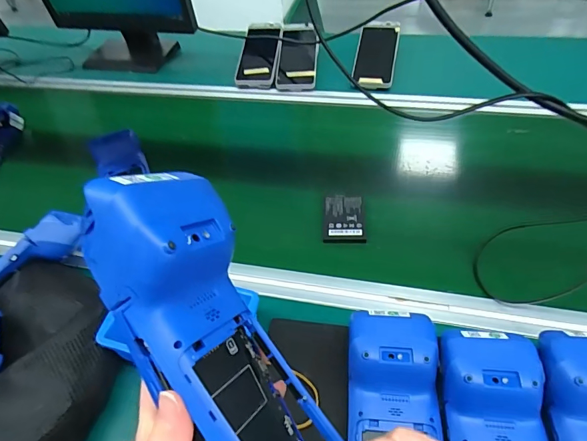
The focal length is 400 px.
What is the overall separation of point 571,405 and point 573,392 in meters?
0.01

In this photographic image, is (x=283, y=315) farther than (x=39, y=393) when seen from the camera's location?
Yes

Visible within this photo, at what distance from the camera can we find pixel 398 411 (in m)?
0.35

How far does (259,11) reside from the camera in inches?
63.14

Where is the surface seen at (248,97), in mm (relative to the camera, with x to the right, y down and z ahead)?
(-89, -244, 794)

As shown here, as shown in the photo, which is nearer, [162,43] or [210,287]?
[210,287]

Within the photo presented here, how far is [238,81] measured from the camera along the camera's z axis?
32.28 inches

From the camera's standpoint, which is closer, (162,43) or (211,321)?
(211,321)

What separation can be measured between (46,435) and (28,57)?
1.05 m

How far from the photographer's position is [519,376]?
340 mm

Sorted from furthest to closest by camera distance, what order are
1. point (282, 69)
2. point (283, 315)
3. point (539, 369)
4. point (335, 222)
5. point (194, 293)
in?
point (282, 69), point (335, 222), point (283, 315), point (539, 369), point (194, 293)

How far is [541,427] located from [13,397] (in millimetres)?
469

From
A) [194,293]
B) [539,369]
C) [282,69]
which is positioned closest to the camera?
[194,293]

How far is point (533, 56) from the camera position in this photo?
90.0 centimetres

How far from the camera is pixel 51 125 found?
1.18 metres

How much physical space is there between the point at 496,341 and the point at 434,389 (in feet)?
0.23

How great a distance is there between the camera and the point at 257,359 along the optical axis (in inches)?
10.49

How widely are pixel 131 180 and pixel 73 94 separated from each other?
107.9 centimetres

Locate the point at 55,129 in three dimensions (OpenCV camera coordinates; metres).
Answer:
(-0.707, -0.271, 1.189)

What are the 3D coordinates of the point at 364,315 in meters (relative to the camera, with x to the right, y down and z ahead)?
(0.071, 0.094, 0.399)

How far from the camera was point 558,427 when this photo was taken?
343mm

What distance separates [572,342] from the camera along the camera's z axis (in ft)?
1.19

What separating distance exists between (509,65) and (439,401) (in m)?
0.86
